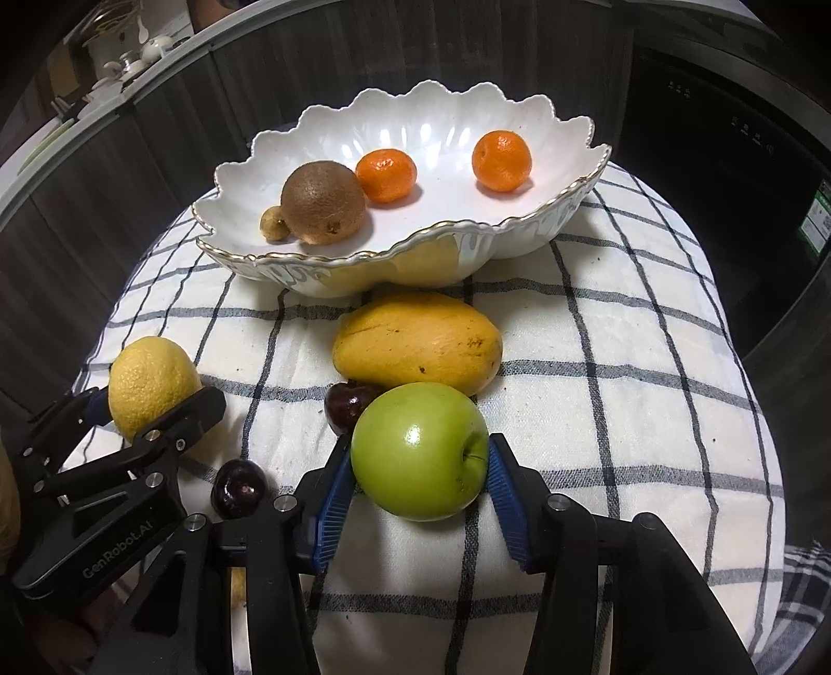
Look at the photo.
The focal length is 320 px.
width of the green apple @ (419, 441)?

0.044 meters.

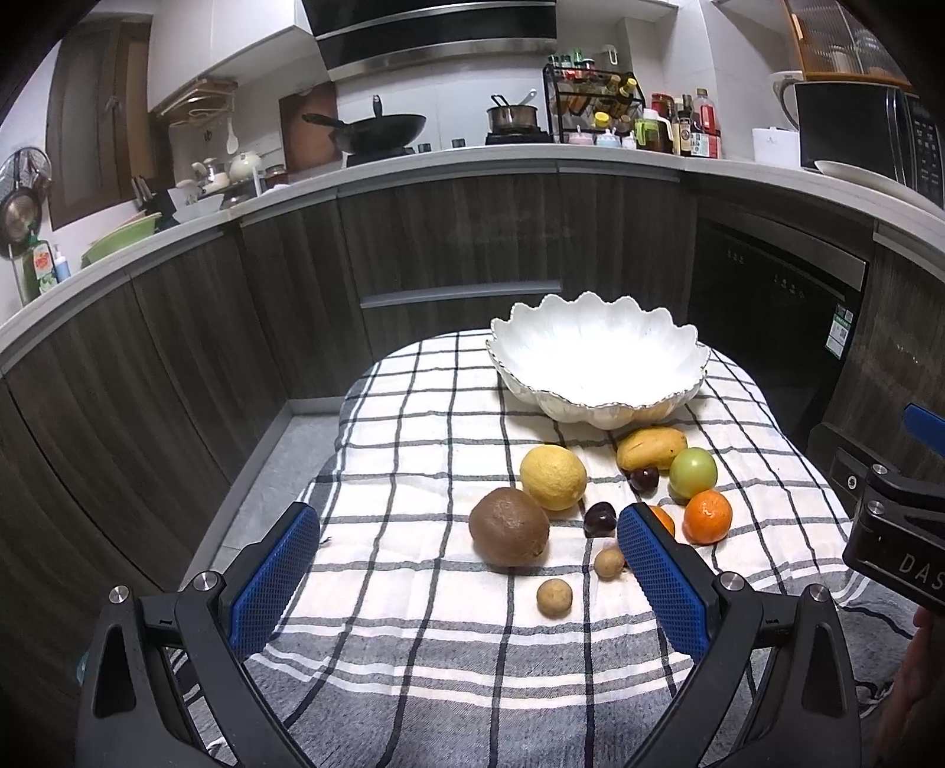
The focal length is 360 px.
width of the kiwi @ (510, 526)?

0.057 meters.

